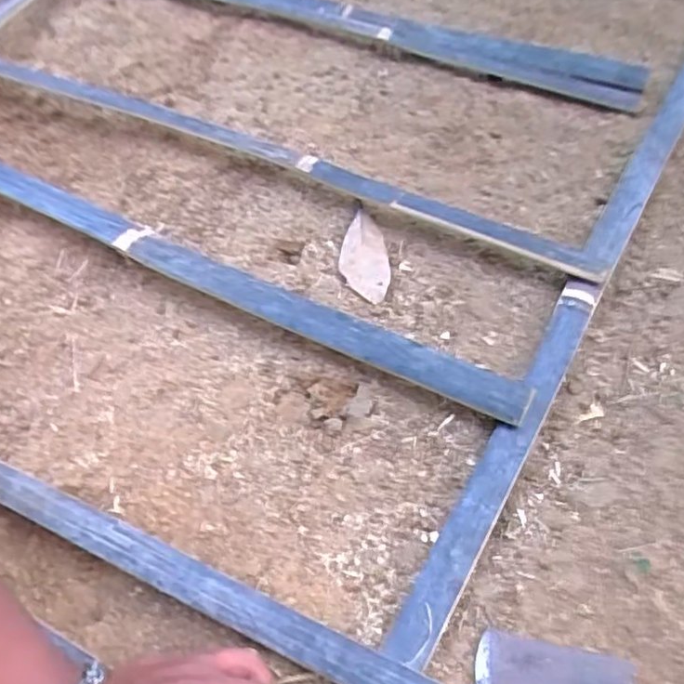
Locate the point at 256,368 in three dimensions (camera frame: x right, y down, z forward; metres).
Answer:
(-0.070, 0.023, 0.540)

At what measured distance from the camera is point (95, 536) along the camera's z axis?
1.442 ft

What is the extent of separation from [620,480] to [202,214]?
454 millimetres

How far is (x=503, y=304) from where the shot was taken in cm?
55.7

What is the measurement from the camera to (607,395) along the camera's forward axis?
49.4 centimetres

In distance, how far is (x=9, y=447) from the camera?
0.527 metres

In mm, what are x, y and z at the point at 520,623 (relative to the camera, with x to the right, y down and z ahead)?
(116, 182, 402)

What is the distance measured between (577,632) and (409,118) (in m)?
0.546

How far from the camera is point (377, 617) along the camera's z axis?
417 millimetres

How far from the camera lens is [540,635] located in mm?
396

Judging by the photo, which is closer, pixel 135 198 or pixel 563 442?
pixel 563 442

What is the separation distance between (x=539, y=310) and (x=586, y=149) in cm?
21.1

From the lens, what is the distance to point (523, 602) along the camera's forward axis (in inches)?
16.08

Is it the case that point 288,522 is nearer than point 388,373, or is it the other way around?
point 288,522

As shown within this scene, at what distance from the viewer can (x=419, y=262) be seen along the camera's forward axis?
59.5 cm

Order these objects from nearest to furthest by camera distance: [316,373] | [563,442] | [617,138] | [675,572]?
[675,572] < [563,442] < [316,373] < [617,138]

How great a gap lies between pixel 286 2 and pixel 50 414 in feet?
1.938

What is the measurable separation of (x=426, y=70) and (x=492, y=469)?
1.679 ft

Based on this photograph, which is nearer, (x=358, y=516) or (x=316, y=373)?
(x=358, y=516)

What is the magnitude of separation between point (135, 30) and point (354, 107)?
0.339m

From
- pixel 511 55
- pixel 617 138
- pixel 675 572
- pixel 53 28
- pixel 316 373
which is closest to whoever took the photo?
pixel 675 572

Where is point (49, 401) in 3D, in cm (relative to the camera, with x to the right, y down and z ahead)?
(-24.1, 5.1, 54.8)

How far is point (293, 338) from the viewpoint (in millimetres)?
552
